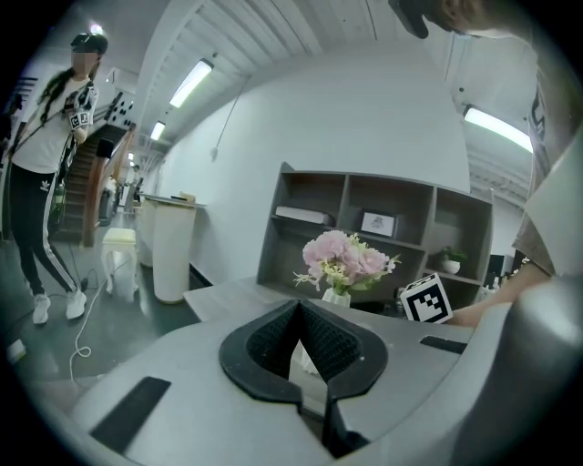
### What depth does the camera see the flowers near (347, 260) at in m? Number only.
0.200

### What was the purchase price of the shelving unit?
The photo cannot show its price.

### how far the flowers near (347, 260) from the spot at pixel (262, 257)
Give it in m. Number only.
0.495

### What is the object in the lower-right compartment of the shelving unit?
A small green plant in a white pot.

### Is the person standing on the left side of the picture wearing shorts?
No, the person is wearing long dark trousers with white stripes.

